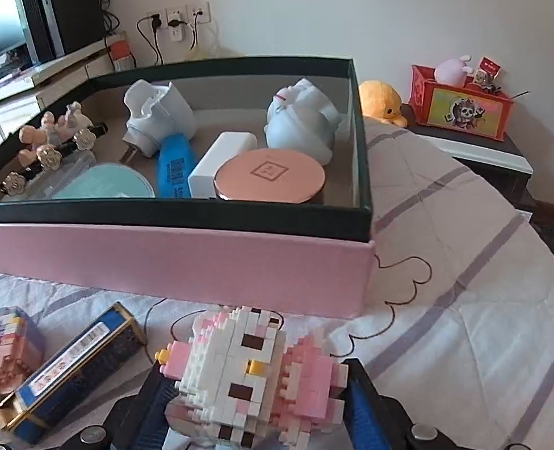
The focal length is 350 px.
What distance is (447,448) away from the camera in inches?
2.44

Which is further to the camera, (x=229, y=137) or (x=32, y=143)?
(x=32, y=143)

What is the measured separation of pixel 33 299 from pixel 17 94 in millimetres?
1047

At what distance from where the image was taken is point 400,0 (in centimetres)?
96.6

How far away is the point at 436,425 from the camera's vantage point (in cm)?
10.5

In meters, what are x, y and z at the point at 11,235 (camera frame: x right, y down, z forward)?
(-0.143, 0.000, 0.150)

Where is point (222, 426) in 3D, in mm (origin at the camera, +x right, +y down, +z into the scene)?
(-14, 54, 82)

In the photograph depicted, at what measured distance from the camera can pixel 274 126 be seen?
0.701 ft

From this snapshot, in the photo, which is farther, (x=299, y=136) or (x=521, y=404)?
(x=299, y=136)

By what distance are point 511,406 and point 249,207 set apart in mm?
132

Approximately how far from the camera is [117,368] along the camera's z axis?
0.429 feet

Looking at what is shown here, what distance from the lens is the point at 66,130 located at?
234mm

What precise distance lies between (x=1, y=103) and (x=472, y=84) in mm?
1538

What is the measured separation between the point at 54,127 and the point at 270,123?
0.17 metres

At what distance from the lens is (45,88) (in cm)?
82.9

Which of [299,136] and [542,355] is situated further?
[299,136]

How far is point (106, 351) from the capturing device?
0.12m

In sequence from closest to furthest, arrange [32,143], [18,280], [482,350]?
[482,350] < [18,280] < [32,143]

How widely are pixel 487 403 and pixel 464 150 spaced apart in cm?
99.5

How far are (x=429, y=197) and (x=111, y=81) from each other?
0.32 meters

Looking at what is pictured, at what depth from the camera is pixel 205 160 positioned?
0.578 feet

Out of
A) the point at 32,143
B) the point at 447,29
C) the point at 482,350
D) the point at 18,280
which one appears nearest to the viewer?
the point at 482,350

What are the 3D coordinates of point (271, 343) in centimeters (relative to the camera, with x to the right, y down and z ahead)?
(-0.1, 3.4, 9.7)
